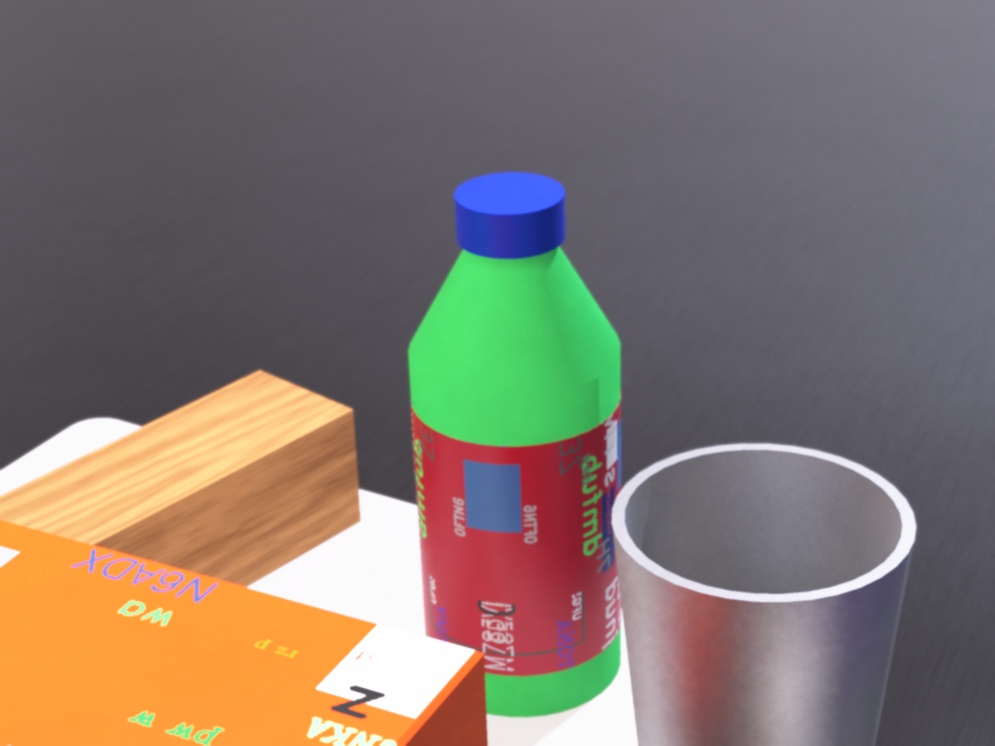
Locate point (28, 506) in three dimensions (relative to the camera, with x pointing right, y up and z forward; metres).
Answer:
(-0.146, -0.042, 0.611)

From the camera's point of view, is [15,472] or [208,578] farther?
[15,472]

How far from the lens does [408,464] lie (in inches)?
28.27

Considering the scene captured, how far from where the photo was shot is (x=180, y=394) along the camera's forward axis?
772mm

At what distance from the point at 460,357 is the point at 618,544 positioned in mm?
99

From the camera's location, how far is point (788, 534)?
0.497 m

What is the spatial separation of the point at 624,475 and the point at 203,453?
157 mm

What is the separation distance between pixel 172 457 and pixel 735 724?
25.0 cm

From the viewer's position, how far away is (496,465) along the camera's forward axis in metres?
0.542

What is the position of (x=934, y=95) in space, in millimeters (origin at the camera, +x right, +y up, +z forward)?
(234, 148, 1052)

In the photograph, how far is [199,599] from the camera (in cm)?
29.4

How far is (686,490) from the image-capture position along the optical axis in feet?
1.609

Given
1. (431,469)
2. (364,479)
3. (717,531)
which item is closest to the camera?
(717,531)

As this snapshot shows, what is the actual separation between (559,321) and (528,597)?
0.083 meters

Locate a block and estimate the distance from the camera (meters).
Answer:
[210,484], 0.620 meters

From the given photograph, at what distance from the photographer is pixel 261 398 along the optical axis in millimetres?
671

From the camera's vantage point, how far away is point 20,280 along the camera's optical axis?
875mm

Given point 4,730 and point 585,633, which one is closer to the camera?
point 4,730
